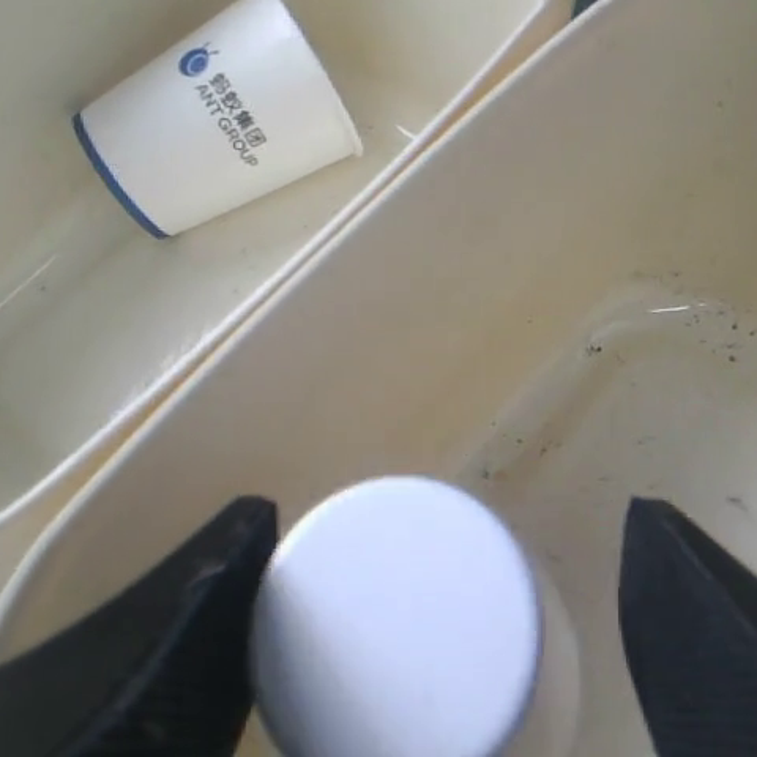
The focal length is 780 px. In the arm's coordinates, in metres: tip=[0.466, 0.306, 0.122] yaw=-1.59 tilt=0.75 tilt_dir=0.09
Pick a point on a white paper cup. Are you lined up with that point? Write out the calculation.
White paper cup: at (216, 115)
Where the gripper would land if lowered straight down: (454, 552)
Gap right in the picture ≈ -0.093 m
Gap up in the picture ≈ 0.160 m
Picture right, in the arm's axes = (cos(yaw), sin(yaw)) = (cos(-1.59), sin(-1.59)) = (-0.019, -1.000)
Picture up, in the arm's axes = (-sin(yaw), cos(yaw)) = (1.000, -0.019)
Move = gap right * picture right + gap up * picture up = -0.093 * (-0.019, -1.000) + 0.160 * (1.000, -0.019) = (0.162, 0.090) m
Target = tip + move = (0.466, 0.306) + (0.162, 0.090) = (0.628, 0.396) m
Distance to move = sqrt(0.162^2 + 0.090^2) = 0.185 m
Lined up (within 0.02 m)? 0.185 >= 0.02, so no
